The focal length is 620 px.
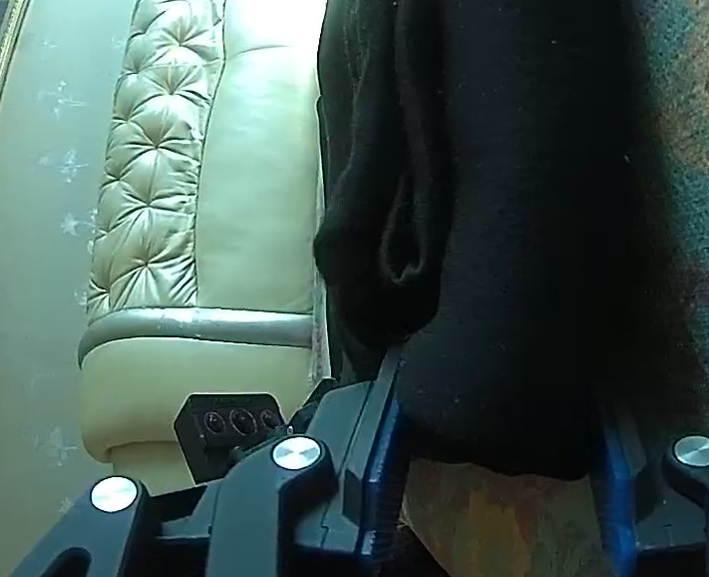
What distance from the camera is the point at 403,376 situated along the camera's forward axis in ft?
0.345

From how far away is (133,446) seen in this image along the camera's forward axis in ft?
4.344

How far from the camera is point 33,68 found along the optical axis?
1678 mm

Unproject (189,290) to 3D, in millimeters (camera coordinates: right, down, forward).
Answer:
(-358, 14, 1306)

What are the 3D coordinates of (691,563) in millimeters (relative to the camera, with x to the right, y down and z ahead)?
(39, 37, 64)

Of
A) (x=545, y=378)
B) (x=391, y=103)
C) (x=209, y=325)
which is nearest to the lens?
(x=545, y=378)

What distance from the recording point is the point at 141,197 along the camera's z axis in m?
1.386

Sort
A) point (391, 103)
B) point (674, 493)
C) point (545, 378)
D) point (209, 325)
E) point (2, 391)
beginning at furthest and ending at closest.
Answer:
point (2, 391)
point (209, 325)
point (391, 103)
point (545, 378)
point (674, 493)

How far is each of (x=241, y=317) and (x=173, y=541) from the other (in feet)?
3.962

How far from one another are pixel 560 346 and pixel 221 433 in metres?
0.368

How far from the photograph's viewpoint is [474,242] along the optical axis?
104mm

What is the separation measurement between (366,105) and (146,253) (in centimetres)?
131.9

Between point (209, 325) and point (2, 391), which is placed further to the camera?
point (2, 391)

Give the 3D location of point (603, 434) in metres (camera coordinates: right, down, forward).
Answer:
(0.037, 0.024, 0.088)

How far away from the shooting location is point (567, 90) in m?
0.101

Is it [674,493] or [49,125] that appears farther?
[49,125]

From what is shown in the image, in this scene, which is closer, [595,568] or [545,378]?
[545,378]

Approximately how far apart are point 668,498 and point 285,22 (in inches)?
58.53

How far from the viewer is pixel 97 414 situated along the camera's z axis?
4.318 feet

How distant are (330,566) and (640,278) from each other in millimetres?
85

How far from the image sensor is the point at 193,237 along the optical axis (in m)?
1.337

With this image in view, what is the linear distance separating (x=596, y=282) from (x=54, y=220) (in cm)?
178.9

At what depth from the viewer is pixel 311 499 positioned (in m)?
0.084
